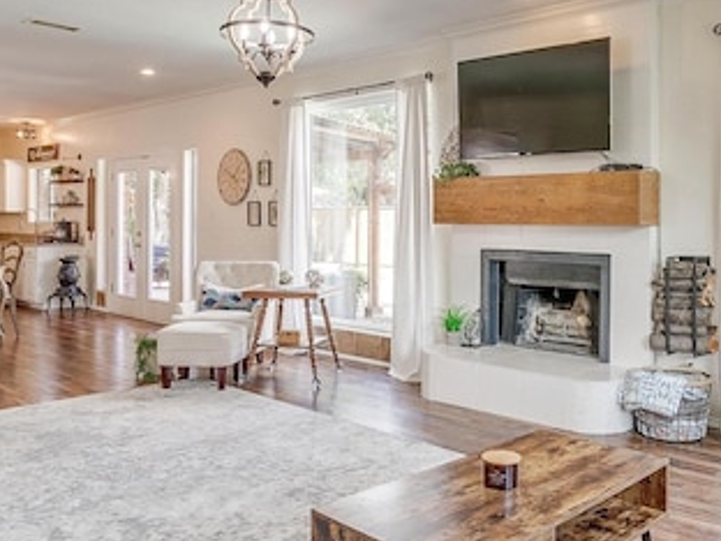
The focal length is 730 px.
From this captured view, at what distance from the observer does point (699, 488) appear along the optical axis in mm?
3401

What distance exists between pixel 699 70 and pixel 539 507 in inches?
128

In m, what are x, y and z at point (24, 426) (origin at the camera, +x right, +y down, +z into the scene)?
(-2.00, 0.93, 4.81)

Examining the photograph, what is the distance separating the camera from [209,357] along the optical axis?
5565mm

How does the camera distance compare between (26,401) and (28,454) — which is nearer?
(28,454)

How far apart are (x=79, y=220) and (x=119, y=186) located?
1462mm

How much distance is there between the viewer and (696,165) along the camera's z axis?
4.28 metres

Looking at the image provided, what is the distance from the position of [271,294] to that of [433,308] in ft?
4.13

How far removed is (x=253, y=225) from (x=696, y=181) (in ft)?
15.5

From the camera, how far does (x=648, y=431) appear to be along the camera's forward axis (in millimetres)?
4196

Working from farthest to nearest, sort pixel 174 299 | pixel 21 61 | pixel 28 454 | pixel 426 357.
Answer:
pixel 174 299 → pixel 21 61 → pixel 426 357 → pixel 28 454

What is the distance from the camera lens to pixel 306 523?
126 inches

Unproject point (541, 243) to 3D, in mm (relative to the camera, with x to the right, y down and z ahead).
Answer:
(1285, -189, 5007)

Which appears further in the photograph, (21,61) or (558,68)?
(21,61)

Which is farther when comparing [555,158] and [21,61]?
[21,61]

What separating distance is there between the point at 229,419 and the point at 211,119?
4.41 m

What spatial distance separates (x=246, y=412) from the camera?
4.98 metres

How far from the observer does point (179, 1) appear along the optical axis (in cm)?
496

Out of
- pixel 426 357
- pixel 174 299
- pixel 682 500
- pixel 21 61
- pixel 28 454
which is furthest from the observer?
pixel 174 299

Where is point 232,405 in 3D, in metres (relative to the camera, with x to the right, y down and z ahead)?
(-0.83, 0.90, 5.16)

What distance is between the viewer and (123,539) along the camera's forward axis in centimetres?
314

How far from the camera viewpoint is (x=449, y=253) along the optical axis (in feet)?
19.0

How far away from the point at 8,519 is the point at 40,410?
1.89 meters
